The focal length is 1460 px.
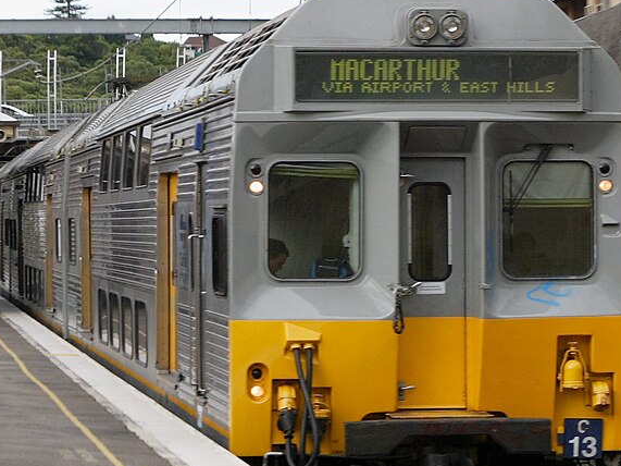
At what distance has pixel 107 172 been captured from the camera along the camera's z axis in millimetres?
15736

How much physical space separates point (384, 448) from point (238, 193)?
1.76 m

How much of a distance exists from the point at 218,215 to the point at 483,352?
1.93m

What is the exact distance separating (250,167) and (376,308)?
1142 millimetres

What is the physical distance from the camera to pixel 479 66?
8.98m

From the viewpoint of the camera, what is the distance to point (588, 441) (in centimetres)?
881

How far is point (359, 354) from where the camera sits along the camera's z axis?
28.5 feet

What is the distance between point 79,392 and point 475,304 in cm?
649

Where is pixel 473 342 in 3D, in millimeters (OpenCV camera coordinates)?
(993, 666, 8909)

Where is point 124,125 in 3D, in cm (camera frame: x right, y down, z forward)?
(-185, -106, 1451)

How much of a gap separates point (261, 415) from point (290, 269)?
909mm

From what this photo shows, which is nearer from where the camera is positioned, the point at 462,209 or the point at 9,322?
the point at 462,209

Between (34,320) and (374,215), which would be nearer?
(374,215)

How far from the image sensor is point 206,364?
10158 millimetres

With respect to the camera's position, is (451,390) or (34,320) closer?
(451,390)

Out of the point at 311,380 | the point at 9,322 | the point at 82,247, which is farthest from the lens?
the point at 9,322

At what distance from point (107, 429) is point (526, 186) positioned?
443 centimetres

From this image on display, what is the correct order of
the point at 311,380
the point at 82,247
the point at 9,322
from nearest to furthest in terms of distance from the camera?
the point at 311,380 < the point at 82,247 < the point at 9,322

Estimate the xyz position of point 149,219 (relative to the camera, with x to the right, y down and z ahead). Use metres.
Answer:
(-1.40, -0.12, 12.71)

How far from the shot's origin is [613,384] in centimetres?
891

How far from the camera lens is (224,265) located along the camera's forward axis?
9.08 metres

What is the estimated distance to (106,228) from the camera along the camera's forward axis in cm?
1564

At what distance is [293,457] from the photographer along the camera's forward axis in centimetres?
862
